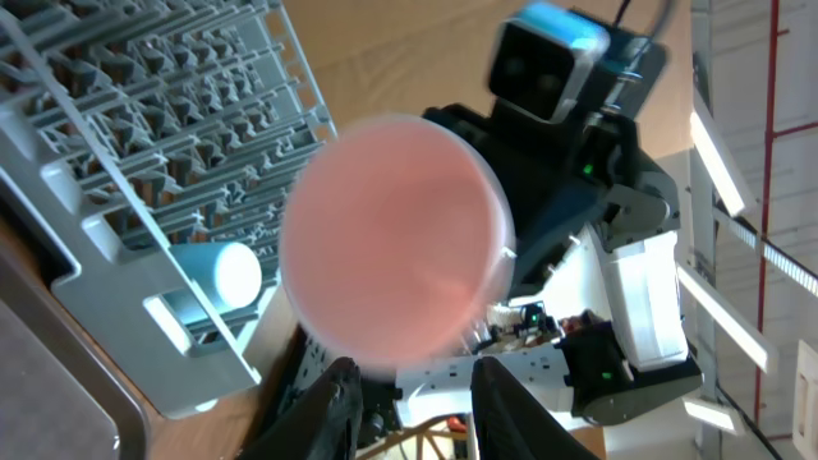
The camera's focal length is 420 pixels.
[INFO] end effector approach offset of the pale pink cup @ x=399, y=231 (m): 0.03
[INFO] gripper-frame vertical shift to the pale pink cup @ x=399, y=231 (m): 0.02 up
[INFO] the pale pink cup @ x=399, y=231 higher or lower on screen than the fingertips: higher
